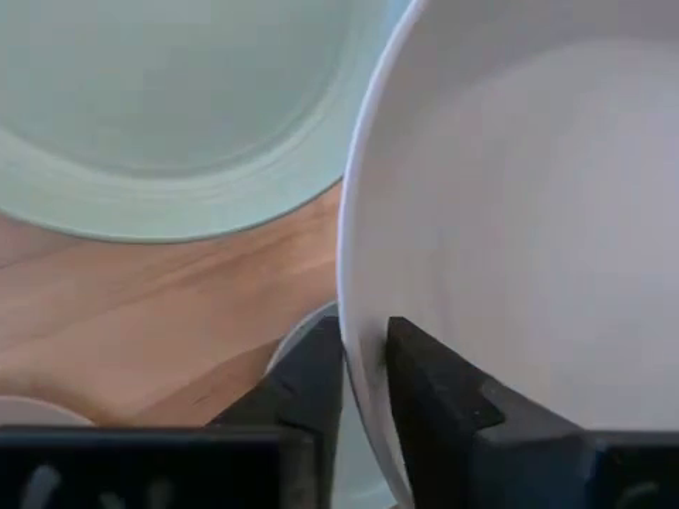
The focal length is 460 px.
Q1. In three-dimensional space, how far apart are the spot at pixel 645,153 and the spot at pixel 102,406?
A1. 0.341 metres

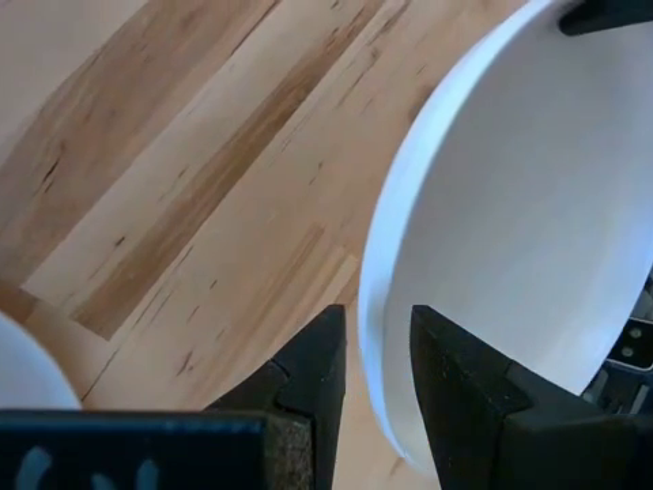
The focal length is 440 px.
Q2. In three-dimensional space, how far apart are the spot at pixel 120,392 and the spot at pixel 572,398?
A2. 0.211 metres

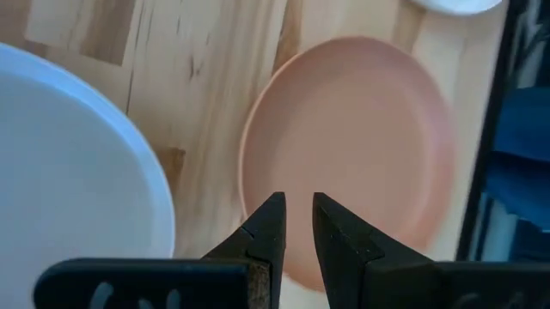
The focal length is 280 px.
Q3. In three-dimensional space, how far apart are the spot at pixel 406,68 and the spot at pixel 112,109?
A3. 0.218 metres

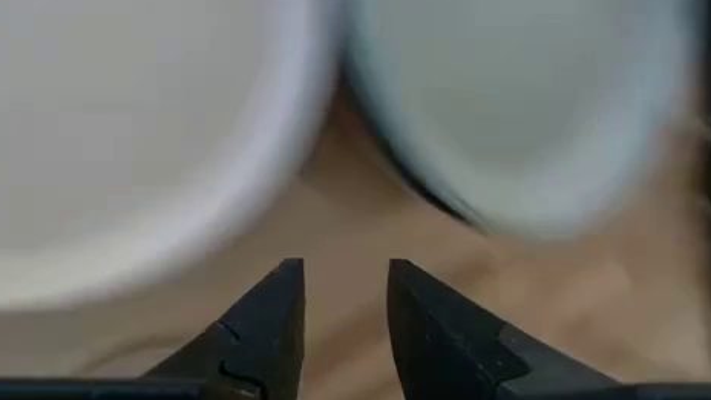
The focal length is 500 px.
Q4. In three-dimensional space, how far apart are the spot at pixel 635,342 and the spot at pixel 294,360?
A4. 0.628 metres

